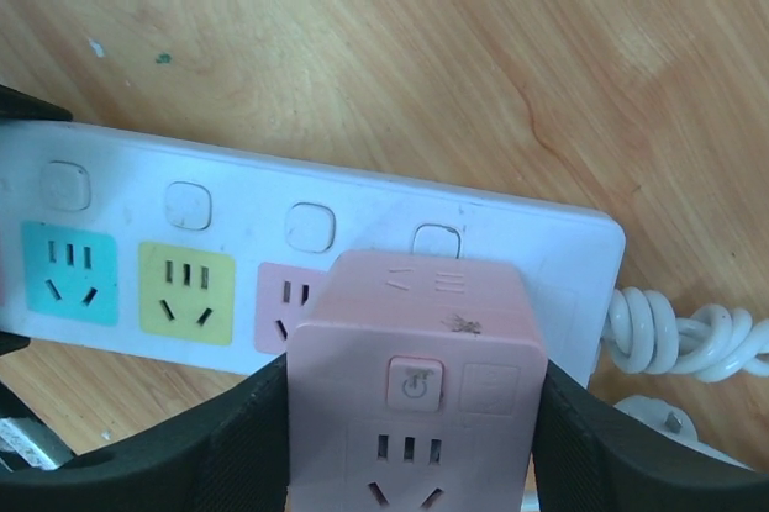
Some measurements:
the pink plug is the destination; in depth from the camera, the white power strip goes closer
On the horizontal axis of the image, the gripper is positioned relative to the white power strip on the right.
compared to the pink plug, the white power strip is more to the left in this shot.
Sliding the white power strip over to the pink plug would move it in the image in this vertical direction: down.
